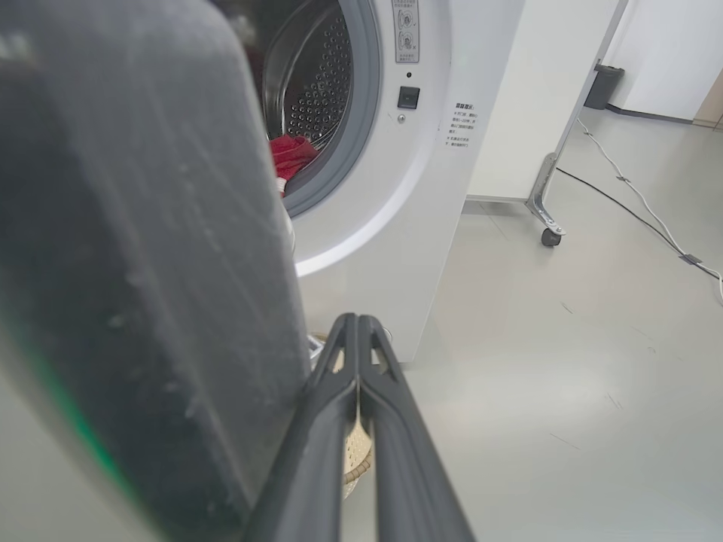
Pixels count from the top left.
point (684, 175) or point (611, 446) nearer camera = Point (611, 446).
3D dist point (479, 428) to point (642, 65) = 319.9 cm.
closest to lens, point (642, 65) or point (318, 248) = Point (318, 248).
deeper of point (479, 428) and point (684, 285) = Point (684, 285).
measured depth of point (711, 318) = 91.0 cm.
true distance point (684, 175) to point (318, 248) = 224.9 cm.
